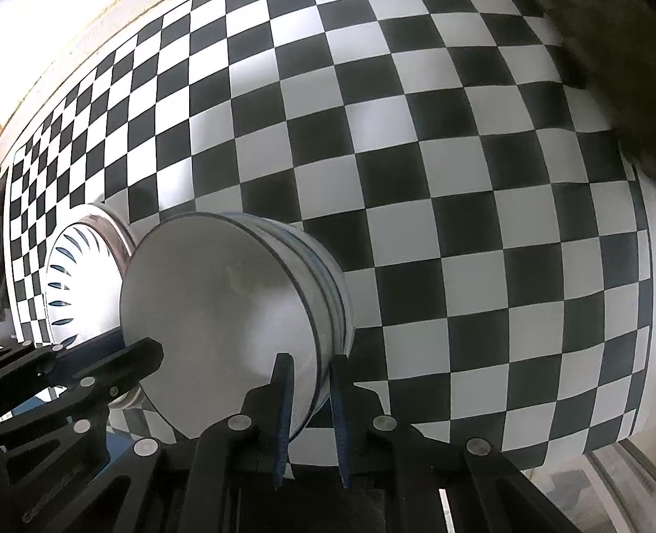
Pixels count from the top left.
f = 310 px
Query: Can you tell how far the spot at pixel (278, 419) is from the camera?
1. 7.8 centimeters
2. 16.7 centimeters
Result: 1.
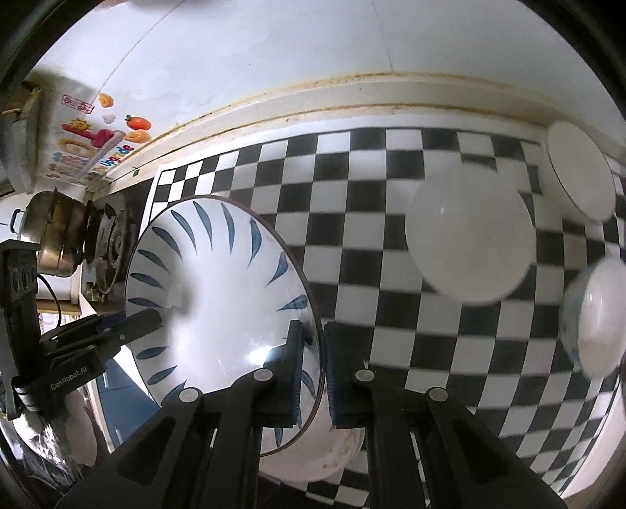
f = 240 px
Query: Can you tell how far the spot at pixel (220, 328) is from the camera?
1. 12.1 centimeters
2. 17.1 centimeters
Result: 2.
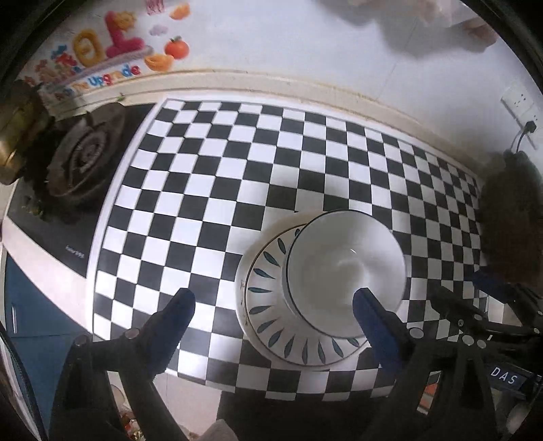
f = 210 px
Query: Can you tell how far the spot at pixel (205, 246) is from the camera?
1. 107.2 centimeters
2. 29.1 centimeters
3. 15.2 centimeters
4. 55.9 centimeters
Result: 2.
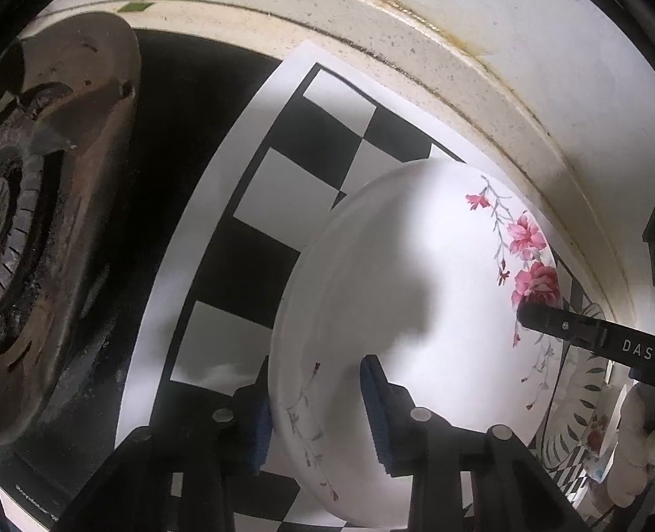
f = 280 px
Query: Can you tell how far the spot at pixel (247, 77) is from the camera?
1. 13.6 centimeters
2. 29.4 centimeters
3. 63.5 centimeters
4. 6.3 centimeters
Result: 1.
